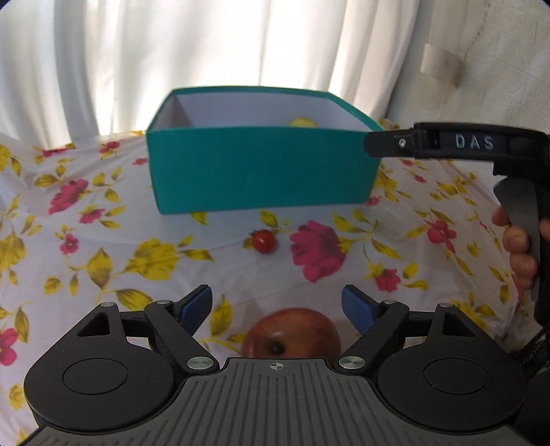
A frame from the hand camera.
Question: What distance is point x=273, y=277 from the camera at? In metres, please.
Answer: 0.245 m.

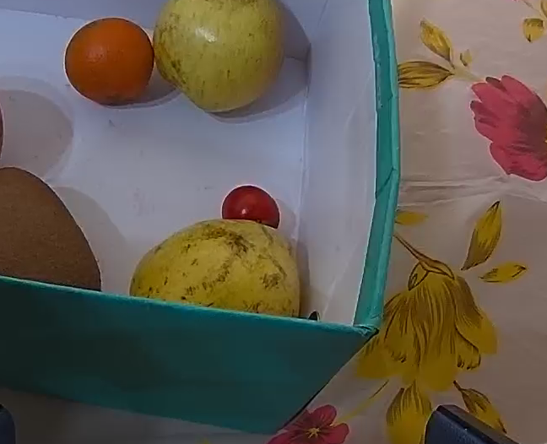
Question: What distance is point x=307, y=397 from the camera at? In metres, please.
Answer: 0.187 m.

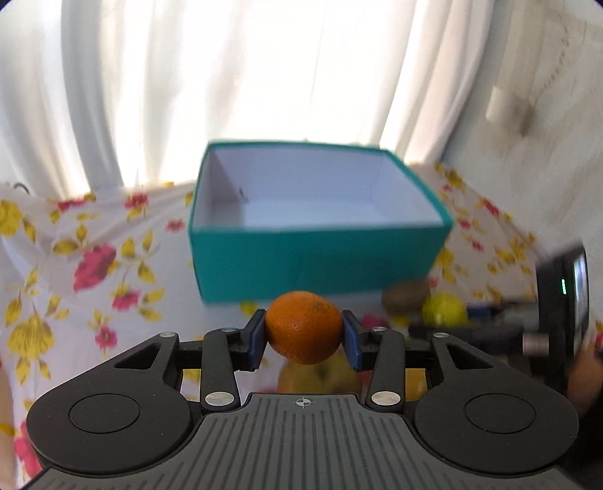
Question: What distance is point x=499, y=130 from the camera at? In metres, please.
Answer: 0.499 m.

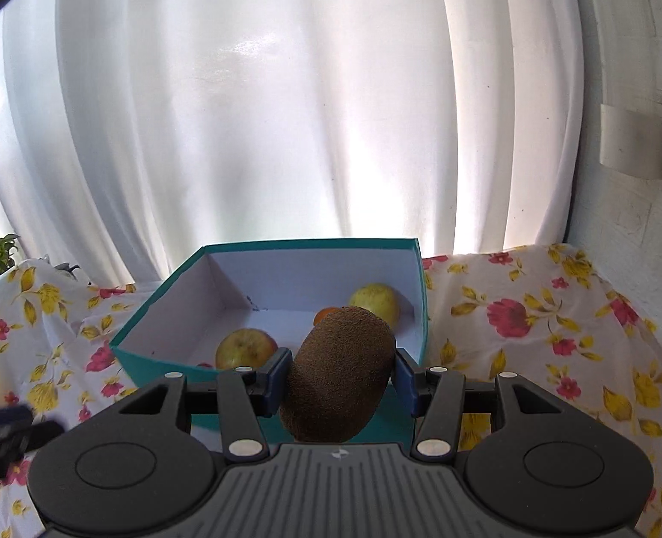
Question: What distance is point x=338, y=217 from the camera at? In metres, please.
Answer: 0.484 m.

